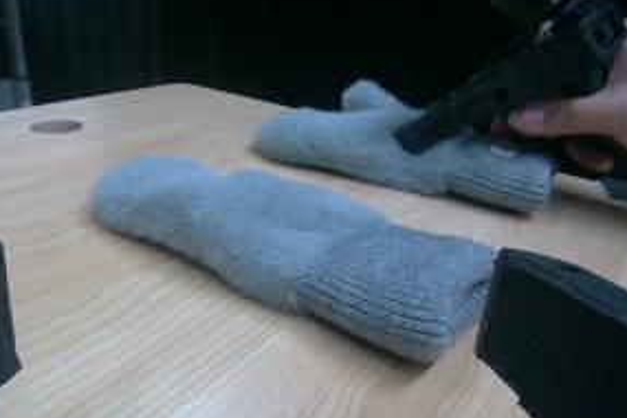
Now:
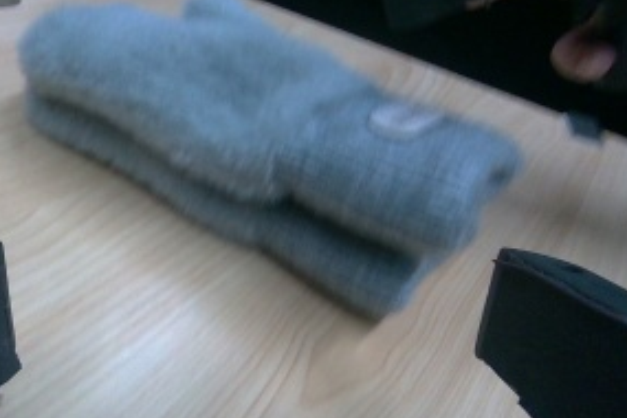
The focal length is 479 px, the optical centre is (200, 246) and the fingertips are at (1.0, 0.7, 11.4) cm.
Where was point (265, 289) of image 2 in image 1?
[313, 348]
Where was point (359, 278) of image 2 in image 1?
[395, 327]
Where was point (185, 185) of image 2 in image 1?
[228, 266]
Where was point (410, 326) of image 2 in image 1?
[459, 376]
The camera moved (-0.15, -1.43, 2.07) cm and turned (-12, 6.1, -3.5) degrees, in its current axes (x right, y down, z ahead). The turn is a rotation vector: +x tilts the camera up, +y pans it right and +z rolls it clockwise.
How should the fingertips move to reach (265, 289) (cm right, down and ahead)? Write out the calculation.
In image 1: (313, 348)
Lens distortion: small
Without the rotation = (313, 348) rotated by (12, -6.1, 3.5) degrees = (255, 250)
Shift in y = 250 - 289 = -39 px
Pixels from centre = 250 - 246 = 4 px
Depth = (focal length * move down - pixels from centre * move ahead) / shift = (479 * (-1.43) - 4 * 2.07) / (-39) = (-684.97 - 8.28) / (-39) = -693.25 / (-39) = 17.8 cm
Right of the camera = (x - centre x) * depth / focal length = (265 - 200) * 17.8 / 479 = 2.4 cm
Down from the camera = (y - centre y) * depth / focal length = (289 - 246) * 17.8 / 479 = 1.6 cm
Offset = (right, down, depth) - fingertips = (2.4, 1.6, 17.8) - (1.0, 0.7, 11.4) = (1.4, 0.9, 6.4) cm
Between the fingers? no
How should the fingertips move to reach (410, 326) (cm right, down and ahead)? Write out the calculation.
In image 1: (459, 376)
Lens distortion: small
Without the rotation = (459, 376) rotated by (12, -6.1, 3.5) degrees = (384, 282)
Shift in y = 282 - 326 = -44 px
Pixels from centre = 282 - 246 = 36 px
Depth = (focal length * move down - pixels from centre * move ahead) / shift = (479 * (-1.43) - 36 * 2.07) / (-44) = (-684.97 - 74.52) / (-44) = -759.49 / (-44) = 17.3 cm
Right of the camera = (x - centre x) * depth / focal length = (410 - 200) * 17.3 / 479 = 7.6 cm
Down from the camera = (y - centre y) * depth / focal length = (326 - 246) * 17.3 / 479 = 2.9 cm
Offset = (right, down, depth) - fingertips = (7.6, 2.9, 17.3) - (1.0, 0.7, 11.4) = (6.6, 2.2, 5.9) cm
Between the fingers? no
